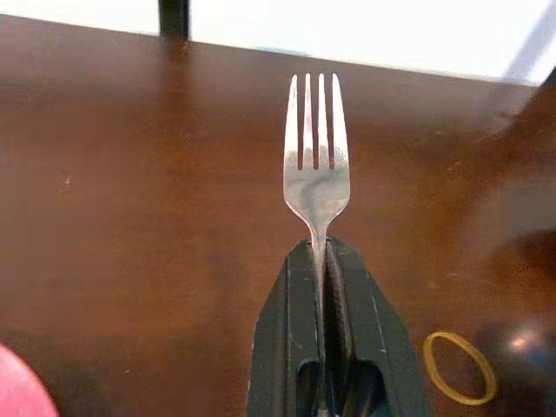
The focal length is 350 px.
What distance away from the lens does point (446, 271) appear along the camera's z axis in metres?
0.260

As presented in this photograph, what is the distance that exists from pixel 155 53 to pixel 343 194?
40.1cm

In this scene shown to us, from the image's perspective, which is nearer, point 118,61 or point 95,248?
point 95,248

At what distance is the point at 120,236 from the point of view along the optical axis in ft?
0.756

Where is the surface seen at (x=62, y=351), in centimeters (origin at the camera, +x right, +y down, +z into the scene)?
(-11.4, 7.7, 18.3)

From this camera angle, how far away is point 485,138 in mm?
421

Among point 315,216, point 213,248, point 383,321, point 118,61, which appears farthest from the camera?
point 118,61

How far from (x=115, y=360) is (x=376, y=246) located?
18.3 cm

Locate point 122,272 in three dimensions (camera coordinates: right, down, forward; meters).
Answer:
(-0.096, 0.042, 0.217)

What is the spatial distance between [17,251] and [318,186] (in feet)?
0.669

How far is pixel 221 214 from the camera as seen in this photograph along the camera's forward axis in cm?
25.3

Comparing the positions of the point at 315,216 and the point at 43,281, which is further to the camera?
the point at 43,281

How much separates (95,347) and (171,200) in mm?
107

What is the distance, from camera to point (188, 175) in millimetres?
277

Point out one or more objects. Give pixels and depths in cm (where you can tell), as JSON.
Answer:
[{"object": "fork", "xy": [317, 191], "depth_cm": 11.6}, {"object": "yellow rubber band", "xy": [458, 367]}]

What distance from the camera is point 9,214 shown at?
22.9 centimetres

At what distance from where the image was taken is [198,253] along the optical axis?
0.228 metres

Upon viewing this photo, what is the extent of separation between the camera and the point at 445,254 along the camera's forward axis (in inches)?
10.63
